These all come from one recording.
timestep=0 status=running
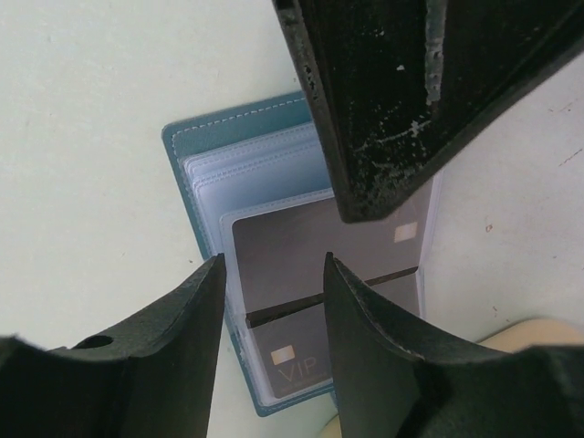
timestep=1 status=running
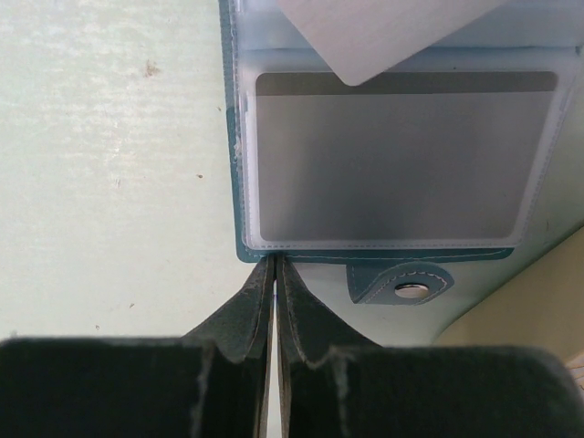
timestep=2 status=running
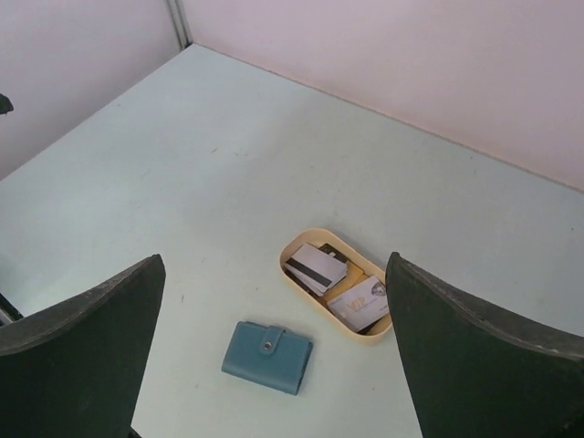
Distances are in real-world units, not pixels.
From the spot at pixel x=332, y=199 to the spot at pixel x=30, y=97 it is 0.669 meters.
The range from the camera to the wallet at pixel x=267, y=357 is 0.521 meters.
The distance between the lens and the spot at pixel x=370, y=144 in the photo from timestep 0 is 0.086 meters.
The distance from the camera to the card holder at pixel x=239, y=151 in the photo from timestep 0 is 0.150 meters.
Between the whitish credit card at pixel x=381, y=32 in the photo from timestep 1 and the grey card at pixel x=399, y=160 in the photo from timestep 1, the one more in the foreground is the whitish credit card.
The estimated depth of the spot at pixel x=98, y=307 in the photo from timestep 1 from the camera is 0.159 meters.
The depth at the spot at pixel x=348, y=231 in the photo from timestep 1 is 0.133 meters.
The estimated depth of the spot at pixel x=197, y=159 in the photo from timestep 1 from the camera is 0.130 meters.
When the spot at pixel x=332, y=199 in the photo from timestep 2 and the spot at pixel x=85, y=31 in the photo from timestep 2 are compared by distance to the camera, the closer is the spot at pixel x=332, y=199 in the photo from timestep 2.
